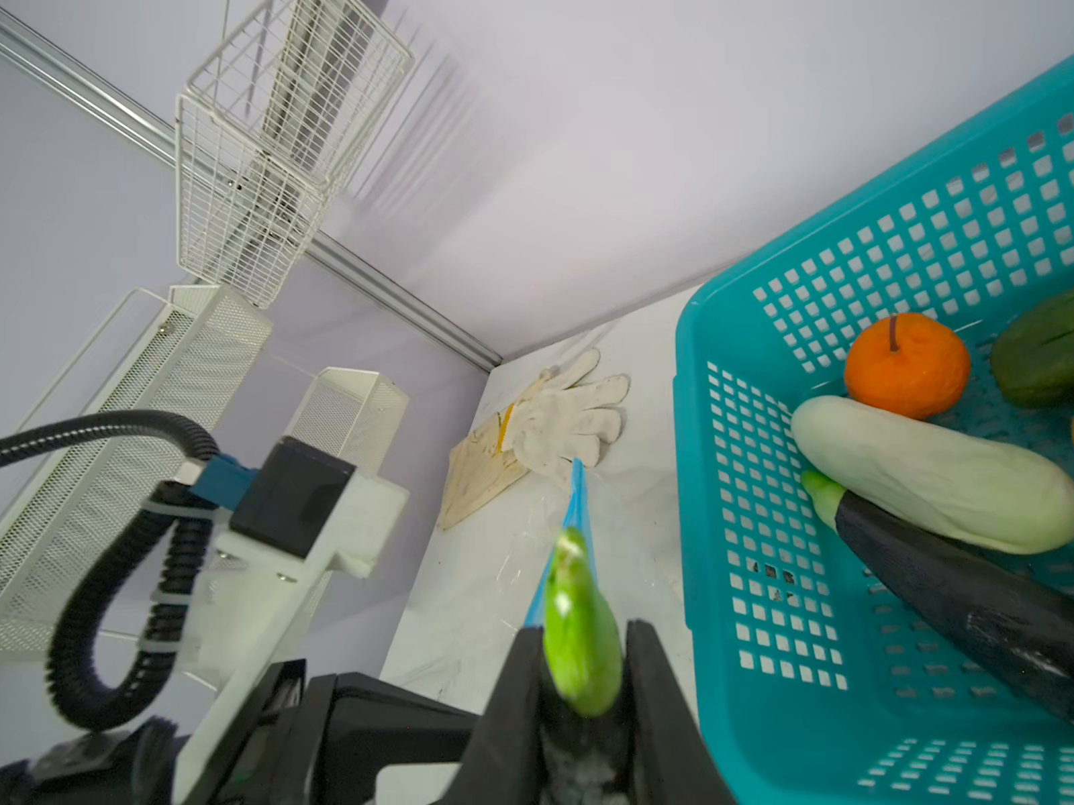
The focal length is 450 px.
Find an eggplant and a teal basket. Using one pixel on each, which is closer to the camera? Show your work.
Eggplant: at (1066, 652), depth ≈ 16.8 cm
Teal basket: at (846, 711), depth ≈ 21.8 cm
Compare the depths: 16.8 < 21.8
Closer: eggplant
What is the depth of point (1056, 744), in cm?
17.6
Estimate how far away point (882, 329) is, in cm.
26.8
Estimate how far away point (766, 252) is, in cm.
28.1
